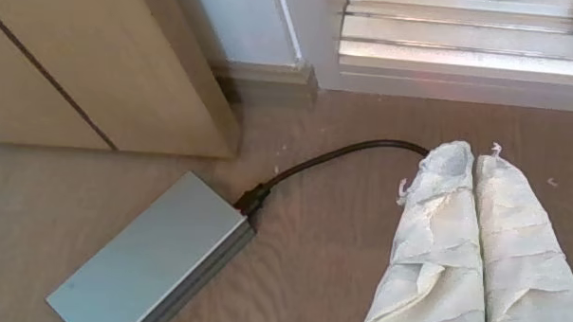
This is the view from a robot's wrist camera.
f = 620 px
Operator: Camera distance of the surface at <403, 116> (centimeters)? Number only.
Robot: 84.2
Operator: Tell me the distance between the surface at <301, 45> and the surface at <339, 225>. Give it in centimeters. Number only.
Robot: 23.4
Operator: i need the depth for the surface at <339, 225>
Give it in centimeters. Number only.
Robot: 78.3
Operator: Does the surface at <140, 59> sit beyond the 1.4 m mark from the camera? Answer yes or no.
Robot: No
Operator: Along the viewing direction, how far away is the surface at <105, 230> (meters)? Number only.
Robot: 0.850
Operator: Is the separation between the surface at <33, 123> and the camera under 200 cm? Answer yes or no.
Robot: Yes
